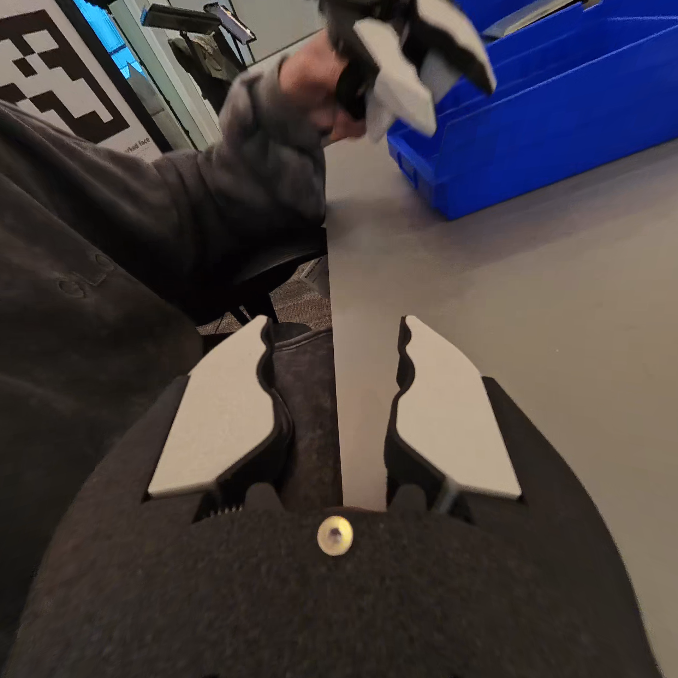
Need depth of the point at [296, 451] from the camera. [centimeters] About 27.1 cm from the camera.
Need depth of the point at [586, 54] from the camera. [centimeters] About 38.0 cm from the camera.
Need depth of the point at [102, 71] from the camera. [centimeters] About 48.5 cm from the camera.
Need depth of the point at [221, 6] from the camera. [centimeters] About 209.3 cm from the camera.
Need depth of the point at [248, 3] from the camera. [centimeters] About 337.4 cm from the camera.
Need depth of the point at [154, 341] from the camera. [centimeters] About 28.5 cm from the camera.
